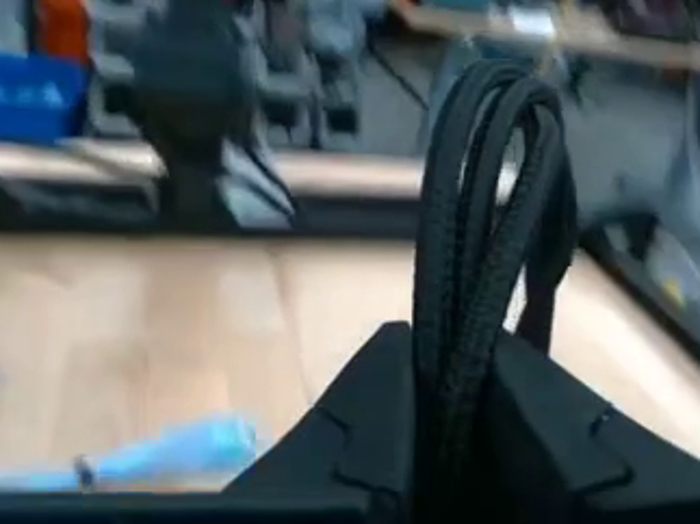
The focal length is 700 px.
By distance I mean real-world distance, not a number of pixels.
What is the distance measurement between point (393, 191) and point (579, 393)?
604 mm

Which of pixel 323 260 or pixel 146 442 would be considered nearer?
pixel 146 442

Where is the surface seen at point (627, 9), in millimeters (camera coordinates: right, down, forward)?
(1037, -944, 2537)

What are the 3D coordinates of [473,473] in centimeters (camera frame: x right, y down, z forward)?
(1.5, 2.5, 8.5)

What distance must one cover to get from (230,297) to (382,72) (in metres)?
3.693

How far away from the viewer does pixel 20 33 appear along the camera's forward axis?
7.997ft

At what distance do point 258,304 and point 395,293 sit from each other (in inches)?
4.25

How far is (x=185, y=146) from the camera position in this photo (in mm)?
535

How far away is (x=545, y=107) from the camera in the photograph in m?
0.107

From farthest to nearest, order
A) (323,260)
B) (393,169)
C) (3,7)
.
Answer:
(3,7) > (393,169) > (323,260)

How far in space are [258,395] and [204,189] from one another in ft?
0.652

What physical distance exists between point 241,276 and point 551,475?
47.7cm

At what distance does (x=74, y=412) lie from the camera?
1.268 ft

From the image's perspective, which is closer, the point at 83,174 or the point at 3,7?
the point at 83,174

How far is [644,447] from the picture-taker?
6.5cm

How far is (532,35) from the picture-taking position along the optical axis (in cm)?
216.1

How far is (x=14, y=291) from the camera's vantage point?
0.470 meters

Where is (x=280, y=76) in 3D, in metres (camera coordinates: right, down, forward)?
(-0.217, -0.582, 2.171)

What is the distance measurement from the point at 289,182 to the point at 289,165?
45 millimetres

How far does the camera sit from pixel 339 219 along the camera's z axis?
60.1 cm

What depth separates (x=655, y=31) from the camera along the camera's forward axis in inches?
97.21

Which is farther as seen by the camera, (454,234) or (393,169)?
(393,169)

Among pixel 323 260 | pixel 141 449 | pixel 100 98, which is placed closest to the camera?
pixel 141 449
